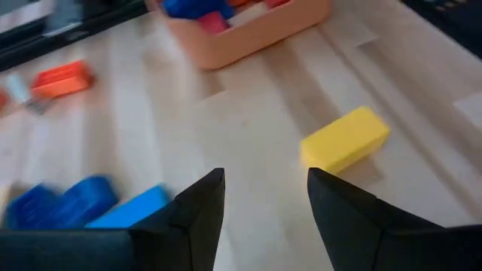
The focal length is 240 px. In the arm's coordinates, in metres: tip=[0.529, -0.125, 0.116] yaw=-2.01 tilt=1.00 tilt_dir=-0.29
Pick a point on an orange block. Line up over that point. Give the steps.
Orange block: pixel (68, 79)
Spot straight below the gripper: (285, 235)
Gap right in the image ≈ -0.244 m
Gap up in the image ≈ 0.186 m
Image right, in the arm's axes = (cos(yaw), sin(yaw)) = (cos(-2.01), sin(-2.01)) = (-0.425, -0.905)
Image up, in the arm's axes = (-sin(yaw), cos(yaw)) = (0.905, -0.425)
Move = gap right * image right + gap up * image up = -0.244 * (-0.425, -0.905) + 0.186 * (0.905, -0.425) = (0.272, 0.142) m
Target = tip + move = (0.529, -0.125) + (0.272, 0.142) = (0.801, 0.017) m
Distance to move = sqrt(0.272^2 + 0.142^2) = 0.307 m
Lined up already (within 0.02 m)? 0.307 >= 0.02, so no
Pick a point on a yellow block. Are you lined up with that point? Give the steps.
Yellow block: pixel (354, 135)
Spot straight below the gripper: (285, 235)
Gap right in the image ≈ 0.061 m
Gap up in the image ≈ 0.059 m
Image right, in the arm's axes = (cos(yaw), sin(yaw)) = (cos(-2.01), sin(-2.01)) = (-0.425, -0.905)
Image up, in the arm's axes = (-sin(yaw), cos(yaw)) = (0.905, -0.425)
Move = gap right * image right + gap up * image up = 0.061 * (-0.425, -0.905) + 0.059 * (0.905, -0.425) = (0.027, -0.080) m
Target = tip + move = (0.529, -0.125) + (0.027, -0.080) = (0.556, -0.205) m
Distance to move = sqrt(0.027^2 + (-0.080)^2) = 0.084 m
Lined up (within 0.02 m)? 0.084 >= 0.02, so no
